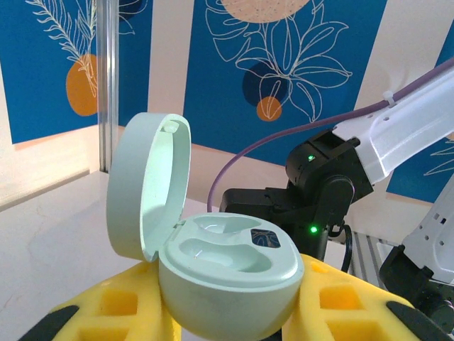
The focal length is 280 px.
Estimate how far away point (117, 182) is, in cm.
7.7
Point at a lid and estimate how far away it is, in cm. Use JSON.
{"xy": [158, 205], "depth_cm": 12.3}
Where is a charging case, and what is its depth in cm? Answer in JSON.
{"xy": [242, 303], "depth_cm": 6.7}
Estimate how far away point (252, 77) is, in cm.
67.5
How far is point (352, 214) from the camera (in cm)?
70.2
